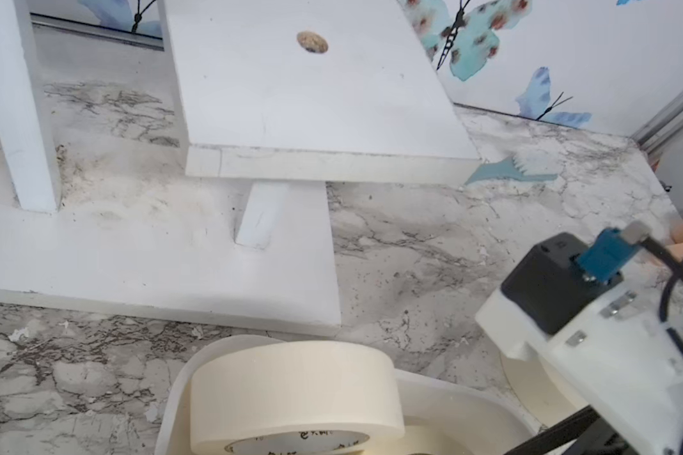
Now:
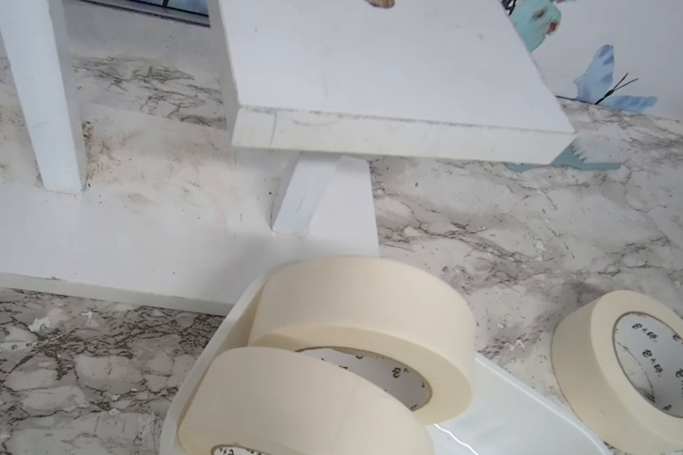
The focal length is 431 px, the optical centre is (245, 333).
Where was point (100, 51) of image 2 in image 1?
[72, 77]
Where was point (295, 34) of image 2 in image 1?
[239, 79]
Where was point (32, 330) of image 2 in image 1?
[12, 340]
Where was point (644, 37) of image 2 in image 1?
[575, 60]
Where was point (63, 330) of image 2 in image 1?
[41, 339]
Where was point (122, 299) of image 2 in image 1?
[96, 309]
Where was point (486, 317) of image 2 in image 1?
[434, 318]
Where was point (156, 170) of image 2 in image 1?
[126, 189]
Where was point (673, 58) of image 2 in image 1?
[601, 78]
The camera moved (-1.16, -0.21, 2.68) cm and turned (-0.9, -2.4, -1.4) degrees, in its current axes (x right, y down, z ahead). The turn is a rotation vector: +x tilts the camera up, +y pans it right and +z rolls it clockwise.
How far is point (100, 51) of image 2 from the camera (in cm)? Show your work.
In image 1: (72, 77)
Lens distortion: small, but non-square pixels can throw off triangulation
Depth by eye ≈ 37.7 cm
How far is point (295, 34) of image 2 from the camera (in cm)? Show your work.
In image 1: (239, 79)
Lens distortion: small, but non-square pixels can throw off triangulation
Depth by eye ≈ 17.0 cm
